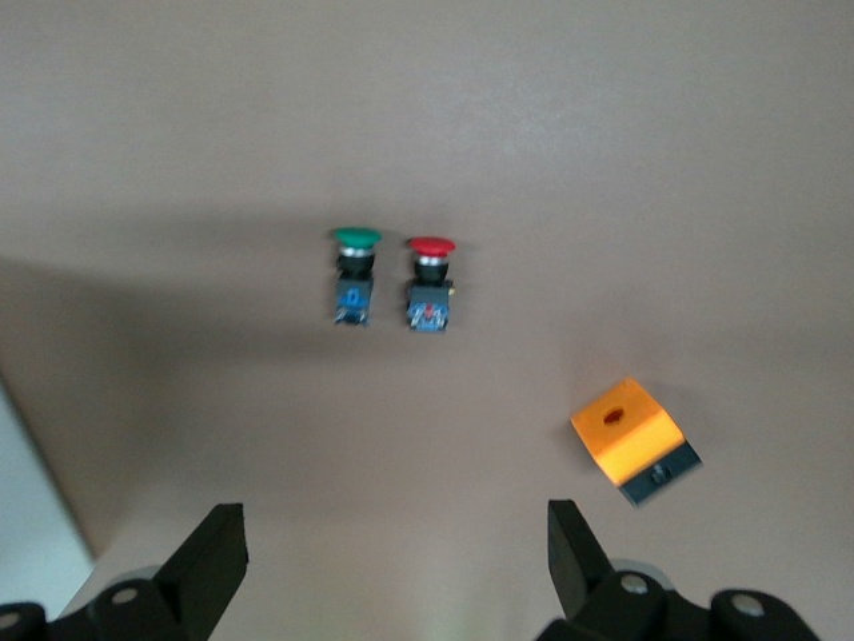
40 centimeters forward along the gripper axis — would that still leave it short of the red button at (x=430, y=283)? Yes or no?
No
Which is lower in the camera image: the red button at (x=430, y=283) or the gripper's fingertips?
The gripper's fingertips
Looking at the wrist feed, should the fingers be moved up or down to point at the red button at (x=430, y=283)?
Up
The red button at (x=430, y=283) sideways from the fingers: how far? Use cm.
Right by 1.4 centimeters
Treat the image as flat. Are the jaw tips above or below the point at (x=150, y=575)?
Above
